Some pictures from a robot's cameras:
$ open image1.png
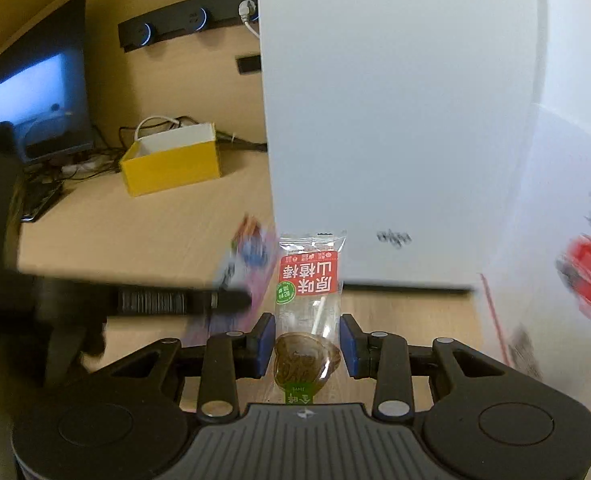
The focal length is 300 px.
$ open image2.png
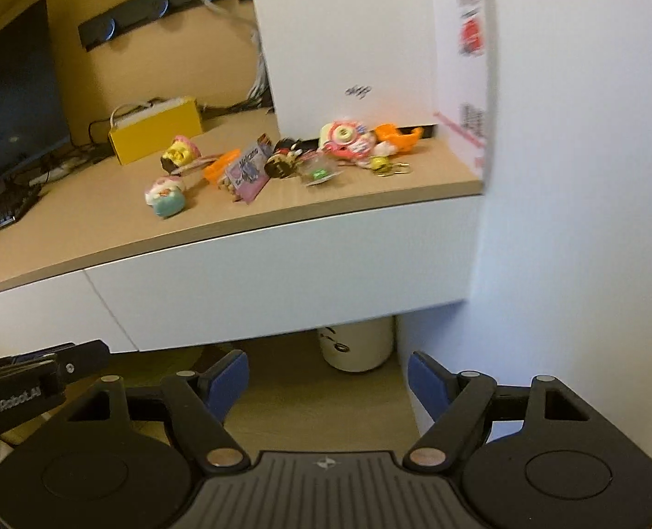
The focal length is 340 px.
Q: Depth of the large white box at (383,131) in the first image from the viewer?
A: ~17.2 centimetres.
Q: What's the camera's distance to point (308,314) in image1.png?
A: ~12.4 centimetres.
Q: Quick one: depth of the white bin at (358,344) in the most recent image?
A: ~101.1 centimetres.
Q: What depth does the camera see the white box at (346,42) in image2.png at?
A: ~35.4 centimetres.
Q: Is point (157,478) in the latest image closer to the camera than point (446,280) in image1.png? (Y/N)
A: Y.
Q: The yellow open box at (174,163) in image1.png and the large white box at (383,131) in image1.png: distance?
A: ~42.6 centimetres.
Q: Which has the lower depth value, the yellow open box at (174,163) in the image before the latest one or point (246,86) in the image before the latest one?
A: The yellow open box at (174,163) in the image before the latest one.
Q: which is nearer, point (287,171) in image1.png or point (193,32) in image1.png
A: Point (287,171) in image1.png.
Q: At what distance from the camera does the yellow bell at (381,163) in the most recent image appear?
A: ~36.1 centimetres.
